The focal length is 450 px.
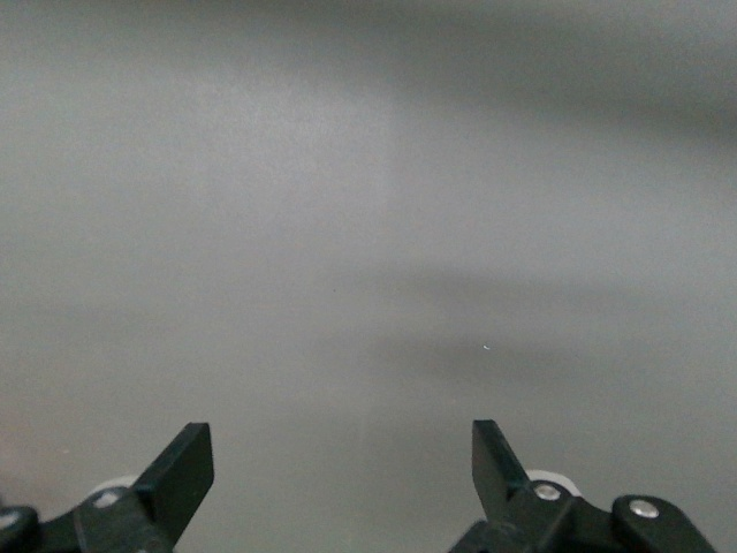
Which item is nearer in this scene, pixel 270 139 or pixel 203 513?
pixel 270 139

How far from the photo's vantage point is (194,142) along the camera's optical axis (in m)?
0.488

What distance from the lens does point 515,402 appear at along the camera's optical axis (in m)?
0.550

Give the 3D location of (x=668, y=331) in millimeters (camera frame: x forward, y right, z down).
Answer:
(529, 354, 59)

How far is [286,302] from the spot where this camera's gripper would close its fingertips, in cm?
37.5

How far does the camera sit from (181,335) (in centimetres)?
53.6

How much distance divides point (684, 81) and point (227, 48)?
0.486m

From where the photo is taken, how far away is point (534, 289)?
520 millimetres

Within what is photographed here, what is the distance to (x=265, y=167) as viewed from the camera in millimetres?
493

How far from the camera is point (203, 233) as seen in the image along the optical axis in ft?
1.671

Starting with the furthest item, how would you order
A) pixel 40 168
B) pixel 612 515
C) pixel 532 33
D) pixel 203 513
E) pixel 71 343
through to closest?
pixel 203 513, pixel 71 343, pixel 40 168, pixel 532 33, pixel 612 515

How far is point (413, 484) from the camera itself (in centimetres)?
57.6

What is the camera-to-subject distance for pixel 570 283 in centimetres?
51.8

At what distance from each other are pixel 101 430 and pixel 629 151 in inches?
28.13

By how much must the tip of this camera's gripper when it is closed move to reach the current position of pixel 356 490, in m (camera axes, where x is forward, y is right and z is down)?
(0.414, -0.010, 0.209)

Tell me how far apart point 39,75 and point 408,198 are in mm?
418

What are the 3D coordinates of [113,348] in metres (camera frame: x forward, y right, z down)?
(0.541, -0.316, 0.082)

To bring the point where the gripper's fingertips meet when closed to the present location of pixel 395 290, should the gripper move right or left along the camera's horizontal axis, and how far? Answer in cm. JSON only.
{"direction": "right", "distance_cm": 3.8}

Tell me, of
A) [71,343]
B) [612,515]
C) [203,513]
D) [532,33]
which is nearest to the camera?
[612,515]

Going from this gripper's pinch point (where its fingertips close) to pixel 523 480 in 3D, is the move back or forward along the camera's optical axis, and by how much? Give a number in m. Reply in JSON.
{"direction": "back", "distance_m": 0.049}

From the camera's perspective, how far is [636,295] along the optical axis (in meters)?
0.520

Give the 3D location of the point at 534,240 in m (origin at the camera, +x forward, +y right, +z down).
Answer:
(0.508, 0.186, -0.047)

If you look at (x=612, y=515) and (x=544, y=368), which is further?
(x=544, y=368)

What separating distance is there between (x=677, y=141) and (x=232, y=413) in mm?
605

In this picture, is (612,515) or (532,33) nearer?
(612,515)

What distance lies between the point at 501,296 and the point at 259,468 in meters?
0.375

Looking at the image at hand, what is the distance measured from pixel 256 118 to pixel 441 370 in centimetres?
35.9
